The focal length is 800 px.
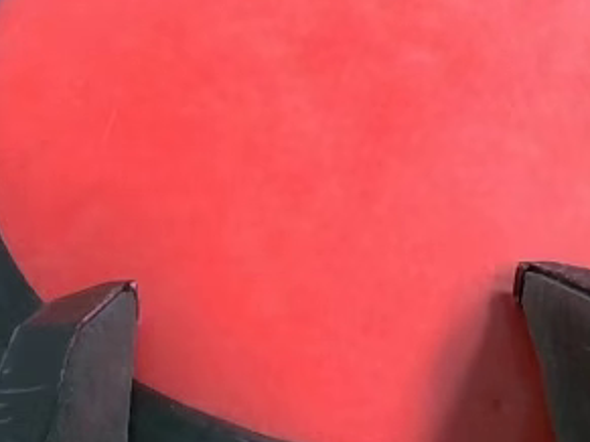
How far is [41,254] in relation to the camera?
11.4 cm

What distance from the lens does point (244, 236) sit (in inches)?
4.57

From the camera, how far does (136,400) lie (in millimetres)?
102

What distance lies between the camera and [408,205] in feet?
0.390

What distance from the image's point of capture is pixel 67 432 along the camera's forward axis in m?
0.069

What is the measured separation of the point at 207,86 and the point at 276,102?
0.040ft

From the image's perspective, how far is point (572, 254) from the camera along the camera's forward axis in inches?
4.50

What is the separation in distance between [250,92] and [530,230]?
49mm

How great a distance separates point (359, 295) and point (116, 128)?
48mm

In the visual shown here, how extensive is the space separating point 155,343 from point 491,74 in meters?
0.070

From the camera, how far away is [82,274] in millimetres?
111

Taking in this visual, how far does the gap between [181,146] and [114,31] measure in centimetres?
2.9

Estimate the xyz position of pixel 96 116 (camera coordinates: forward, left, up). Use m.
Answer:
(0.129, 0.033, 0.017)

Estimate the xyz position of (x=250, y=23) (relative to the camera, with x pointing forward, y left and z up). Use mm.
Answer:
(139, 8, 35)

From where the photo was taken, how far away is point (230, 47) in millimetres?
137

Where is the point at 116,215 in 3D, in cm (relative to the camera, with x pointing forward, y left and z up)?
(11.8, 2.7, 0.1)

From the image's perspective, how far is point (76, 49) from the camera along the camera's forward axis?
0.136 m

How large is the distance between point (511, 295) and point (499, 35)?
4.8 centimetres
